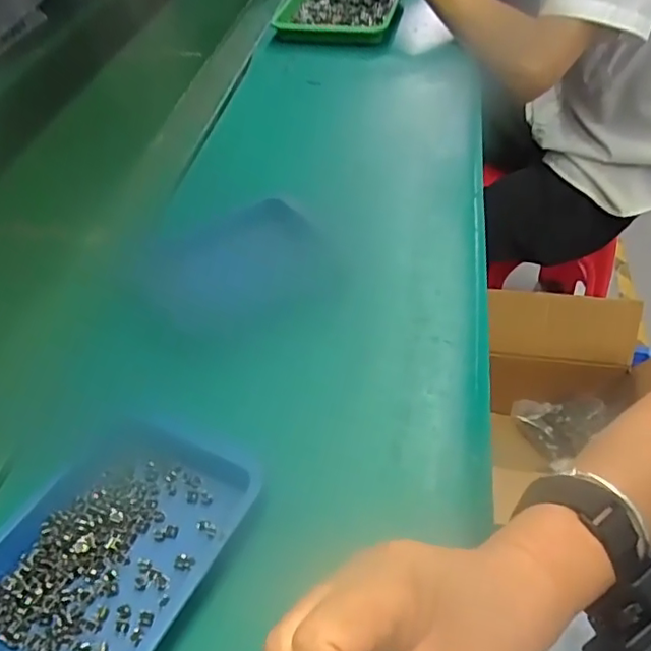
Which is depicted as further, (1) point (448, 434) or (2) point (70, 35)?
(2) point (70, 35)

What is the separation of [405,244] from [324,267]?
0.079m

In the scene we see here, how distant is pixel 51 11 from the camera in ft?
3.400

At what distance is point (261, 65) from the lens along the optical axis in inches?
31.66

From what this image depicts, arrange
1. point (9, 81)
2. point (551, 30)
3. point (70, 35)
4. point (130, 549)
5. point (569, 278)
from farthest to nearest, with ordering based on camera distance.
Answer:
point (569, 278) → point (70, 35) → point (9, 81) → point (551, 30) → point (130, 549)

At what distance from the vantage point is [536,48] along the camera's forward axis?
2.418ft

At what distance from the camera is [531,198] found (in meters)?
0.973

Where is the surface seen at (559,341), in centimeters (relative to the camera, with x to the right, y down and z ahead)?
(45.1, 3.1, 108.8)

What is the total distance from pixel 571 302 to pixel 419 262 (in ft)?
2.172

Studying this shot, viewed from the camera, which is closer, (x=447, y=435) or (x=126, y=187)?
(x=447, y=435)

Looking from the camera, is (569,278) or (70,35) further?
(569,278)

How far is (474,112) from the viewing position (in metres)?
0.659

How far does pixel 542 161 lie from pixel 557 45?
0.294 m

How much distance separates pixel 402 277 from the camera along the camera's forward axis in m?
0.487

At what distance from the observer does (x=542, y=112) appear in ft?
3.376

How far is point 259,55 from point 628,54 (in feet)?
1.776

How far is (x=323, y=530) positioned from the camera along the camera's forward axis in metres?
0.350

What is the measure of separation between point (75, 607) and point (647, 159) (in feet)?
3.166

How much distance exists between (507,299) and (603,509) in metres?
0.848

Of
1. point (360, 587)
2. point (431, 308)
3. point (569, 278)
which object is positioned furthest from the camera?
point (569, 278)

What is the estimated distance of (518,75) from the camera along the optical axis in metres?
0.776

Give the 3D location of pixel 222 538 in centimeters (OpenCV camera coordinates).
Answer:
(-5.5, 11.4, 30.9)

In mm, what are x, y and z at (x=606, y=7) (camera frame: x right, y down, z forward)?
(345, -388, 708)
